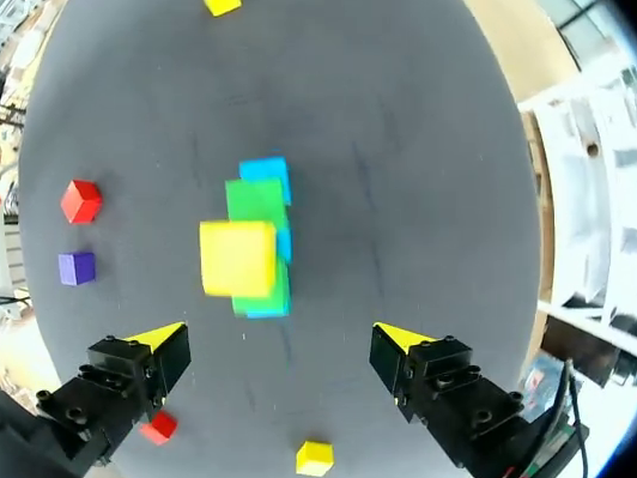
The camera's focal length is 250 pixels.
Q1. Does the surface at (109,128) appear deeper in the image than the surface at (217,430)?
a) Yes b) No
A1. b) No

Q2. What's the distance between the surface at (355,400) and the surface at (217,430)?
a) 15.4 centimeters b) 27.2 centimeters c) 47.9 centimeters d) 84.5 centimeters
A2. a) 15.4 centimeters

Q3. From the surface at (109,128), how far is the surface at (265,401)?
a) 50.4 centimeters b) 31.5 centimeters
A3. b) 31.5 centimeters

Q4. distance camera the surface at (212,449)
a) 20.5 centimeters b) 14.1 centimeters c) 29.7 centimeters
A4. a) 20.5 centimeters

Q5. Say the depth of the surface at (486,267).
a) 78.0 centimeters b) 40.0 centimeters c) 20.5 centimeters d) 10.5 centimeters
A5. c) 20.5 centimeters

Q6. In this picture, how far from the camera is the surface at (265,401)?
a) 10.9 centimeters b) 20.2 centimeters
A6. b) 20.2 centimeters

